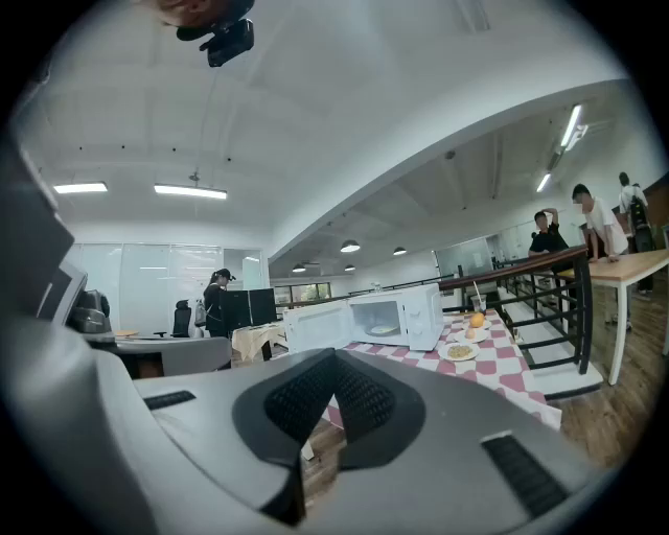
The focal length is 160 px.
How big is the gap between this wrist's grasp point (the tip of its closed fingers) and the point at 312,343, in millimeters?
622

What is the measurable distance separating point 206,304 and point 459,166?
4.36 m

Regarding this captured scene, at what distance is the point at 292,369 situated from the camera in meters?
0.07

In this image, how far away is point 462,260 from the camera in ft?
11.59

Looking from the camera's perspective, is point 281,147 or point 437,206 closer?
point 281,147

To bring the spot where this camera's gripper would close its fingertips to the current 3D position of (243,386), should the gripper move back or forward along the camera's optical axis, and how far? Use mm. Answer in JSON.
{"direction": "back", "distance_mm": 56}

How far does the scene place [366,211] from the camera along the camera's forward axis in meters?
3.47

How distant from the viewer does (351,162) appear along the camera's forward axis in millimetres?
1664

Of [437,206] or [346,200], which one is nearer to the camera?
[346,200]

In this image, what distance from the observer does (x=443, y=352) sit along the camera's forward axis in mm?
461

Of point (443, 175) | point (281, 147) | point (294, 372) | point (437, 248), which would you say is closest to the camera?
point (294, 372)

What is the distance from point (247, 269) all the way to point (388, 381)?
3.79m

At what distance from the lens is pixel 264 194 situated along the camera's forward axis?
9.251ft

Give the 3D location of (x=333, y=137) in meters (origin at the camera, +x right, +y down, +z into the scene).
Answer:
(-0.002, -1.805, 1.837)

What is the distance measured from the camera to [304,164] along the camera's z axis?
2284 millimetres

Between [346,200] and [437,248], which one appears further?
[437,248]

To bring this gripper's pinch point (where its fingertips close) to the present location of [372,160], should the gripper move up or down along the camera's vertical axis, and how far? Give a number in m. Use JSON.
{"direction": "up", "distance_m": 1.179}

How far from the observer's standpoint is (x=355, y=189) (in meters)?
1.64

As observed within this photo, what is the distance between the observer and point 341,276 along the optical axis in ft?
15.70

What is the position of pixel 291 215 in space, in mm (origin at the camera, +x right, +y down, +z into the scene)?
(-766, -913, 2688)

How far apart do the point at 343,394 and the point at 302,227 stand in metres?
2.50

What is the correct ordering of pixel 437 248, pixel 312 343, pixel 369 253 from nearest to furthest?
pixel 312 343
pixel 437 248
pixel 369 253

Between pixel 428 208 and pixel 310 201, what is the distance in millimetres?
2971

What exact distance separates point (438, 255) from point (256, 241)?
4.76m

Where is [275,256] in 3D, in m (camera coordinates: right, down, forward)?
(-1.291, -0.229, 3.351)

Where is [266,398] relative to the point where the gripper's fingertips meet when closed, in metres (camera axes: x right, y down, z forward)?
(-0.020, -0.001, -0.058)

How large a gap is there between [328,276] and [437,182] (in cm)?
369.7
